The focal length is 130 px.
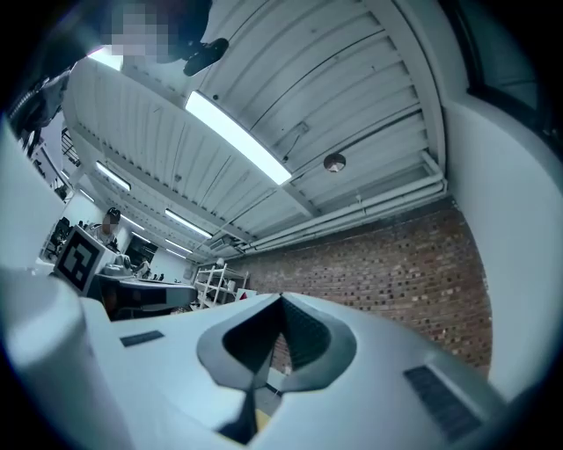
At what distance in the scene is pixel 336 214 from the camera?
159.7 cm

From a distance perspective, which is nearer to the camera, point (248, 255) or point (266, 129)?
point (266, 129)

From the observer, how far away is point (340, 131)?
3.529 ft

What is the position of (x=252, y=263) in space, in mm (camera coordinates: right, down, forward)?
(-758, 943, 3234)

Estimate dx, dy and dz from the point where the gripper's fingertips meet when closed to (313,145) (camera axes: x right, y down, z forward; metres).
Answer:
(0.340, -0.905, 1.151)

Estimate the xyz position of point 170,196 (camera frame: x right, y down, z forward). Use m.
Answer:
(-2.209, -0.584, 2.134)

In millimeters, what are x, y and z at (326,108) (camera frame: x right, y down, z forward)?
(401, -1055, 926)

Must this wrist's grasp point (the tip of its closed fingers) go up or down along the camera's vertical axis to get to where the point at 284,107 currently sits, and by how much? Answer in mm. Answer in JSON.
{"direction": "up", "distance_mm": 1141}

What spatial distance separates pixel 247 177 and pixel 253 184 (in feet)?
0.42

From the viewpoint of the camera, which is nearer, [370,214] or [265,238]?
[370,214]

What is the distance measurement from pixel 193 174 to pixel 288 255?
2150 mm

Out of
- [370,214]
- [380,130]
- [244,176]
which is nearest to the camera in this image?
[380,130]

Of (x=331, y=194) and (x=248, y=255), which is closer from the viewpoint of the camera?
(x=331, y=194)

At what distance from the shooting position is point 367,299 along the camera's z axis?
1.21 metres

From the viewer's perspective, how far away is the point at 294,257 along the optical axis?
7.599 ft

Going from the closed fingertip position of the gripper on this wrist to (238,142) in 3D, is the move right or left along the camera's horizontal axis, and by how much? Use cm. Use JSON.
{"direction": "left", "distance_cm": 37.6}

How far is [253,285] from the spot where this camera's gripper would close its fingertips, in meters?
2.99

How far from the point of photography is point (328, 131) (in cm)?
110.2

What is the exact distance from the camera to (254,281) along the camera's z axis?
2786 mm

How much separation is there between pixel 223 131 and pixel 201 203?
1.90 metres

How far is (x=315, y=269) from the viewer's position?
6.217ft

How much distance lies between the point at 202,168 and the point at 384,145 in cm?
233.9

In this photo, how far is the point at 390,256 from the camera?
1241 millimetres

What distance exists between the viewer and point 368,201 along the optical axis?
1.32 metres

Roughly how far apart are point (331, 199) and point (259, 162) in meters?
1.19

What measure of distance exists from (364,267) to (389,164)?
125.5 cm

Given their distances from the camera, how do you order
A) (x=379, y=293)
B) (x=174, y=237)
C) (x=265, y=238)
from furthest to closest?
(x=174, y=237) → (x=265, y=238) → (x=379, y=293)
